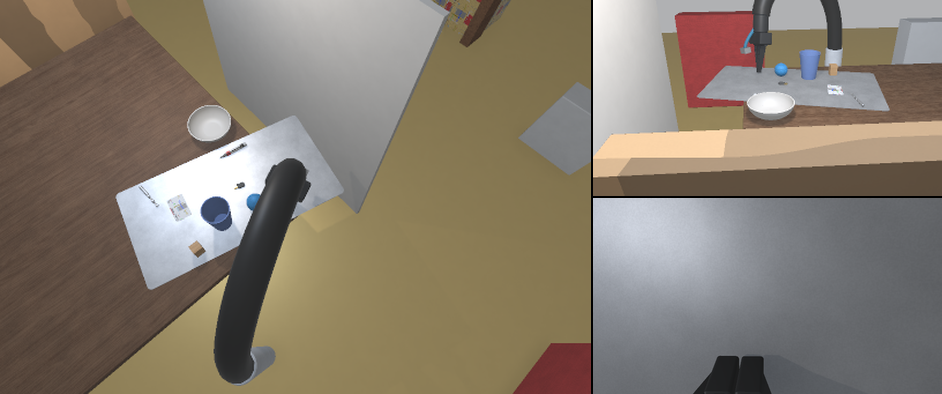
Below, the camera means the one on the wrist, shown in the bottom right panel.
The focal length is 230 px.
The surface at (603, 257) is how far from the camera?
about 10.8 centimetres
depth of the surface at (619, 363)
about 11.4 centimetres
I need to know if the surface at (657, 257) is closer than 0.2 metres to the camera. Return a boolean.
true
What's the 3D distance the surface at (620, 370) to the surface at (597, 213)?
about 7.4 centimetres
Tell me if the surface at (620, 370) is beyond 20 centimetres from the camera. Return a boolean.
false
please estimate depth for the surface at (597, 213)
about 10.5 centimetres
